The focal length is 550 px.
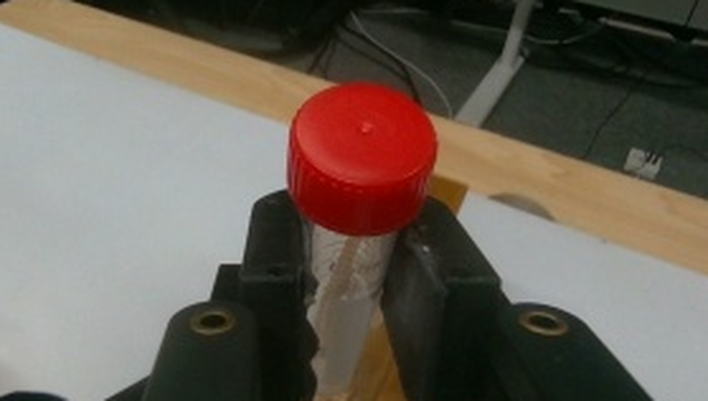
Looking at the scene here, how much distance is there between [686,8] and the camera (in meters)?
1.437

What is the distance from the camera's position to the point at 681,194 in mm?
402

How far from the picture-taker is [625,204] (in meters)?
0.391

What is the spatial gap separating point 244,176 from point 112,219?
0.086 metres

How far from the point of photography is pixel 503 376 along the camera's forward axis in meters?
0.070

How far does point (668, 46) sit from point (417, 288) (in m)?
2.136

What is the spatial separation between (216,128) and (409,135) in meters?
0.333

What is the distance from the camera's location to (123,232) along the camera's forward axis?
0.306 m

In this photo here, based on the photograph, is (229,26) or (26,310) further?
(229,26)

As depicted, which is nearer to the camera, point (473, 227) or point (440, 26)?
point (473, 227)

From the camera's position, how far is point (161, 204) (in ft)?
1.064

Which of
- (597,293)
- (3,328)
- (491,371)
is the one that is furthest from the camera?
(597,293)

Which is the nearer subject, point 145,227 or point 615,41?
point 145,227

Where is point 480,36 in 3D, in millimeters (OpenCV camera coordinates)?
(412, -541, 1886)

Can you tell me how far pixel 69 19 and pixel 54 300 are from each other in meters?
0.375

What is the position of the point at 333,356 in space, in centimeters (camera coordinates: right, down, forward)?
(-0.5, 3.4, 11.9)

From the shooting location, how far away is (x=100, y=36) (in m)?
0.506

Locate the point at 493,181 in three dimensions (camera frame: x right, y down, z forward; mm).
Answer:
(96, -13, 397)

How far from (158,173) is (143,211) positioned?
3.5cm

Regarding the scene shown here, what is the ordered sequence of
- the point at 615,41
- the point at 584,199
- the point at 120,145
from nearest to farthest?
the point at 120,145 → the point at 584,199 → the point at 615,41

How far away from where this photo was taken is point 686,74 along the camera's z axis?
1.779m

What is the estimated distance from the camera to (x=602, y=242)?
13.24 inches

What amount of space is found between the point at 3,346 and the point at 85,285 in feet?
0.156
